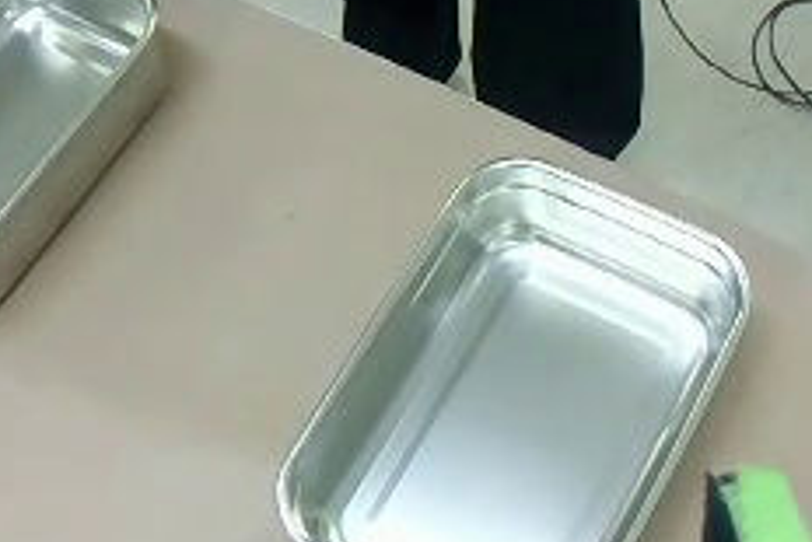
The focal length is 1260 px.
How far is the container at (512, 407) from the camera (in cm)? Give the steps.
Physical size ≈ 13.1 cm
Opposite edges: (371, 325), (663, 484)
Size in the image = sqrt((663 - 371)^2 + (484 - 325)^2) = 332 px
Distance = focal length * physical size / size in the image = 1260 * 13.1 / 332 = 49.7 cm
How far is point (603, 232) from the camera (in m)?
0.506
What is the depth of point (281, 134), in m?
0.599
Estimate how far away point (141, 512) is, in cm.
52.2
